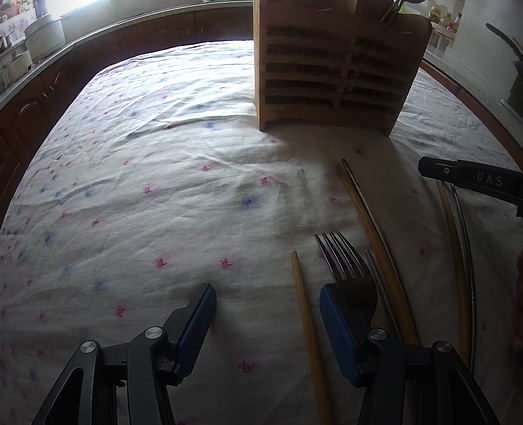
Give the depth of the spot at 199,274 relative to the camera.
126 mm
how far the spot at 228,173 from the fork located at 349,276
107 mm
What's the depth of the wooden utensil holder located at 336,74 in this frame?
166 mm
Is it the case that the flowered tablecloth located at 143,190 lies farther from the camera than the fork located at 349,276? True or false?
true
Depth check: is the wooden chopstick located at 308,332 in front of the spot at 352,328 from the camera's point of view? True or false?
false
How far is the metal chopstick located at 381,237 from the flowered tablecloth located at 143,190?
171 mm
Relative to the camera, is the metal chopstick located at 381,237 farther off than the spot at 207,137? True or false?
false
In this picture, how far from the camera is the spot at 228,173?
170 mm
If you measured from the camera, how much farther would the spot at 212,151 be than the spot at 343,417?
104 mm
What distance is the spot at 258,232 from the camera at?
143 mm
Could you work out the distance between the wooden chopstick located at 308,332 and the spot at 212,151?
148 mm
